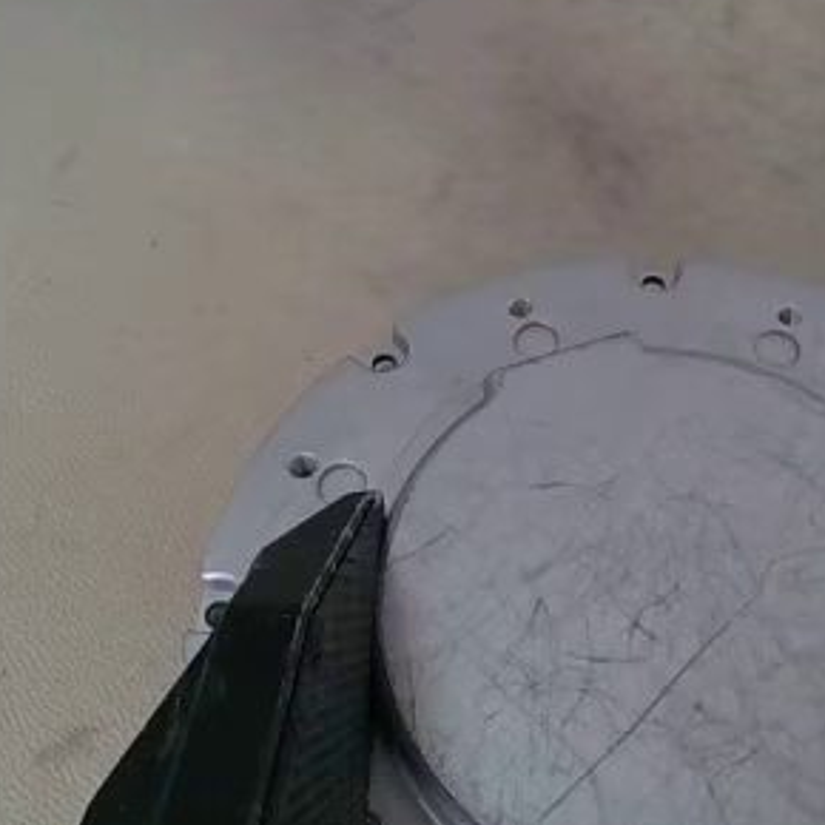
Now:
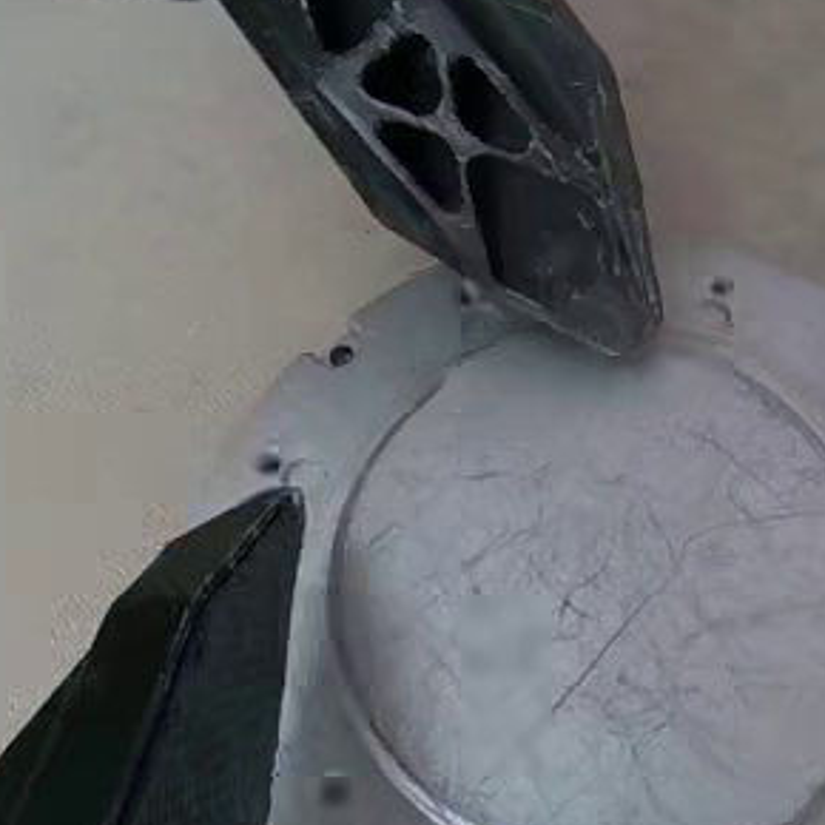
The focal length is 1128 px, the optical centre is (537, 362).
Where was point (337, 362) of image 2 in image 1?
[379, 368]
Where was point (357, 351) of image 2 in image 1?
[401, 358]
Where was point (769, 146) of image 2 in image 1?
[791, 230]
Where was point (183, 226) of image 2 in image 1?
[183, 271]
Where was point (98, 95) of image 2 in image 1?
[99, 137]
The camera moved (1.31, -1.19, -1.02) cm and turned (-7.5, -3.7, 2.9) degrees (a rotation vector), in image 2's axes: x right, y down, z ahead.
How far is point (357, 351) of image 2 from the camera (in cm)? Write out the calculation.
Match in image 1: (401, 358)
Lens distortion: small
Corrected for the turn = (401, 358) rotated by (7.5, 3.7, -2.9) degrees = (470, 215)
Shift in y = 215 − 351 = -136 px
Pixels from centre = 215 − 362 = -147 px
Depth = (focal length × move down − pixels from centre × move ahead) ÷ shift = (1128 × (-1.19) − (-147) × (-1.02)) ÷ (-136) = (-1342.32 − 149.94) ÷ (-136) = -1492.26 ÷ (-136) = 11.0 cm
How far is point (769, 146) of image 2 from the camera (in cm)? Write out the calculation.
Match in image 1: (791, 230)
Lens distortion: small
Corrected for the turn = (791, 230) rotated by (7.5, 3.7, -2.9) degrees = (865, 58)
Shift in x = 865 − 769 = 96 px
Pixels from centre = 865 − 537 = 328 px
Depth = (focal length × move right − pixels from centre × move ahead) ÷ shift = (1128 × 1.31 − 328 × (-1.02)) ÷ 96 = (1477.68 − (-334.56)) ÷ 96 = 1812.24 ÷ 96 = 18.9 cm
